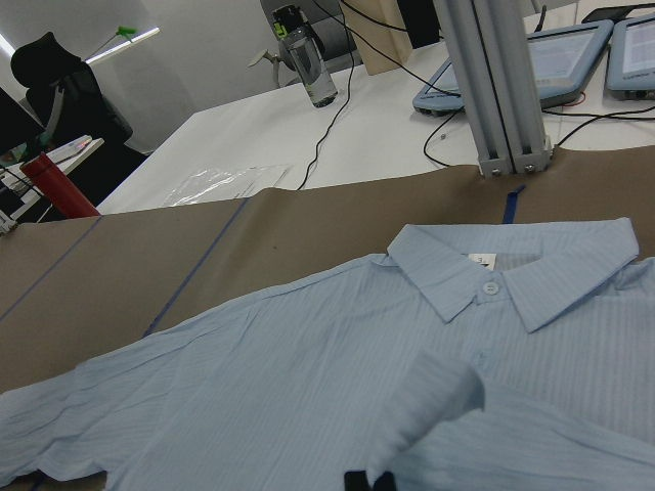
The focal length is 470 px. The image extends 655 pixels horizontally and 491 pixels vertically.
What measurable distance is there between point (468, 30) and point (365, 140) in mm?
534

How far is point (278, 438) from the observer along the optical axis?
1.245ft

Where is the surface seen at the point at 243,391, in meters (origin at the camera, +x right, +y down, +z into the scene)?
(-0.079, 0.135, 0.434)

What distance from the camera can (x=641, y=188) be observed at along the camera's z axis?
41.0cm

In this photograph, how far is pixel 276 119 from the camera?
4.068ft

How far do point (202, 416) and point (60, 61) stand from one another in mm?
2704

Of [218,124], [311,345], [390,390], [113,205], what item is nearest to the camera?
[390,390]

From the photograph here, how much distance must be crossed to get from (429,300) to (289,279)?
0.173m

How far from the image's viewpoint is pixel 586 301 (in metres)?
0.354

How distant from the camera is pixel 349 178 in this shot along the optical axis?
2.801 feet

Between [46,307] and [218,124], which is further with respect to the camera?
[218,124]

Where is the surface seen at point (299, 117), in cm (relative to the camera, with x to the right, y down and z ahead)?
(-7.3, -31.6, 117.8)

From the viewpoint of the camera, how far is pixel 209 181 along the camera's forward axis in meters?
1.121

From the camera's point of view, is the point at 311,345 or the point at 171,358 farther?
the point at 171,358

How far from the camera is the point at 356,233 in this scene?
1.766 ft

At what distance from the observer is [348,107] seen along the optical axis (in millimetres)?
1087

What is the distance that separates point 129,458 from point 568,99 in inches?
29.18

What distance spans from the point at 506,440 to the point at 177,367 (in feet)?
1.103

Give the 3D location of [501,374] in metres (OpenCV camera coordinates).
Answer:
(0.124, 0.094, 0.339)

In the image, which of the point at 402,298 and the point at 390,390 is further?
the point at 402,298

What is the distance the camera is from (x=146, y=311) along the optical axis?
60.9 cm

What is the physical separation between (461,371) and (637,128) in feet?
1.670

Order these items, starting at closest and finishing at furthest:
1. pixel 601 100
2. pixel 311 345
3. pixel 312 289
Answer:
pixel 311 345 → pixel 312 289 → pixel 601 100
